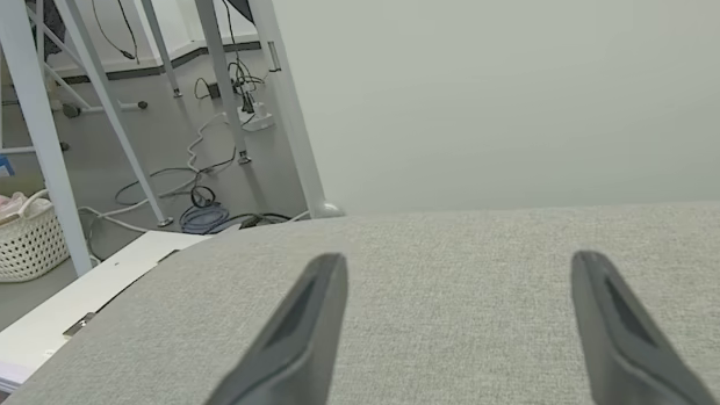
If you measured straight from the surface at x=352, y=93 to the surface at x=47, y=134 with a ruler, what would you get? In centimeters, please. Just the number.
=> 64.5
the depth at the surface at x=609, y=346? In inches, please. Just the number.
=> 3.0
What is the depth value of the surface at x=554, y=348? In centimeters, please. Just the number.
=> 26.6
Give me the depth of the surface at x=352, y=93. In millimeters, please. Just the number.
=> 678
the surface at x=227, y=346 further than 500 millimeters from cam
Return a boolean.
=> false
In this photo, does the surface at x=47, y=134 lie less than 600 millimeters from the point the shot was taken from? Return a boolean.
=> false
